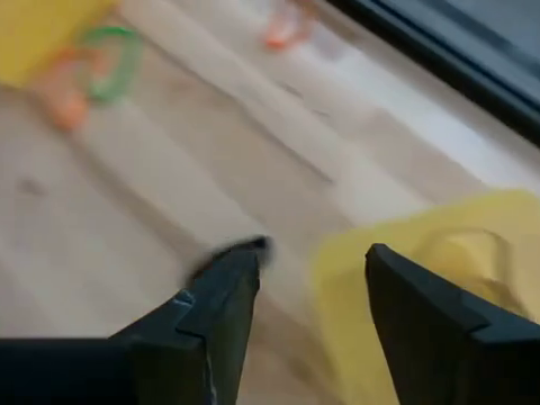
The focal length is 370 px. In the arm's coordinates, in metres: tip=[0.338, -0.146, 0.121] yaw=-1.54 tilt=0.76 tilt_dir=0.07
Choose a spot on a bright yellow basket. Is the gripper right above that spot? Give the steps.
Bright yellow basket: pixel (6, 34)
Spot straight below the gripper: (307, 309)
Gap right in the picture ≈ -0.216 m
Gap up in the picture ≈ 0.187 m
Picture right, in the arm's axes = (cos(yaw), sin(yaw)) = (cos(-1.54), sin(-1.54)) = (0.031, -1.000)
Picture up, in the arm's axes = (-sin(yaw), cos(yaw)) = (1.000, 0.031)
Move = gap right * picture right + gap up * picture up = -0.216 * (0.031, -1.000) + 0.187 * (1.000, 0.031) = (0.180, 0.222) m
New position = tip + move = (0.338, -0.146) + (0.180, 0.222) = (0.518, 0.076) m
Length of the move = sqrt(0.180^2 + 0.222^2) = 0.286 m
Lined up (within 0.02 m)? 0.286 >= 0.02, so no
